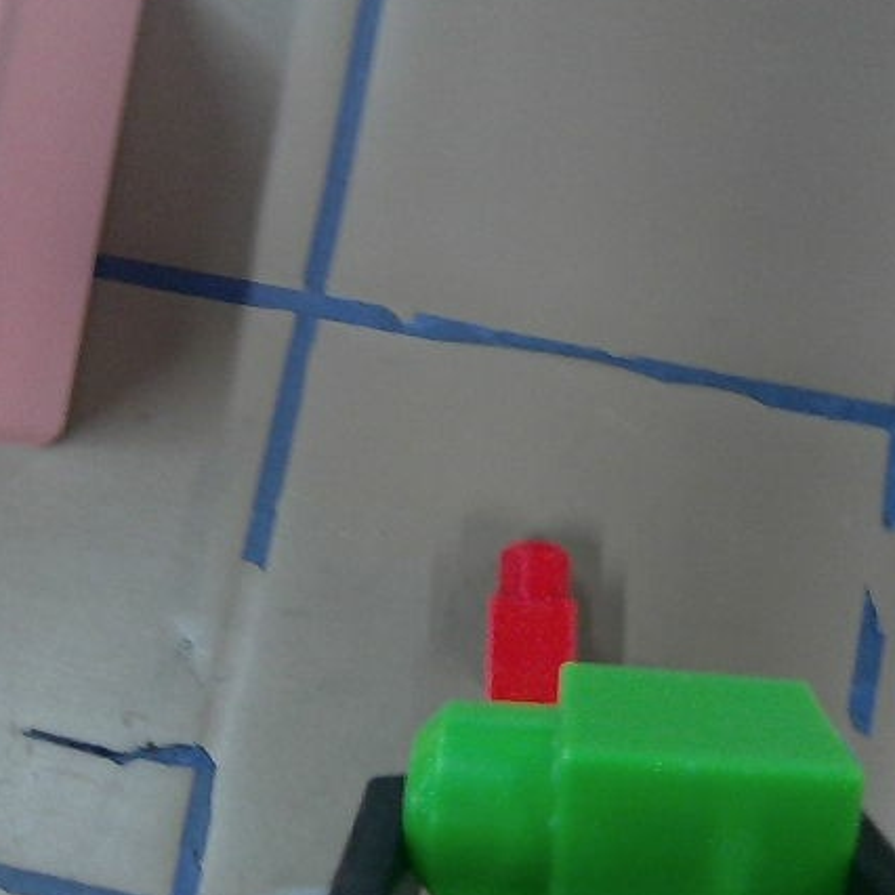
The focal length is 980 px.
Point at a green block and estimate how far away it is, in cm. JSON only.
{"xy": [656, 824], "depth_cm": 12.1}
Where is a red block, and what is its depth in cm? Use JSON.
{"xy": [534, 610], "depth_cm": 34.3}
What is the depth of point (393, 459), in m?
0.38
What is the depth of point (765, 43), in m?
0.39
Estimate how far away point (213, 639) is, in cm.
37.7
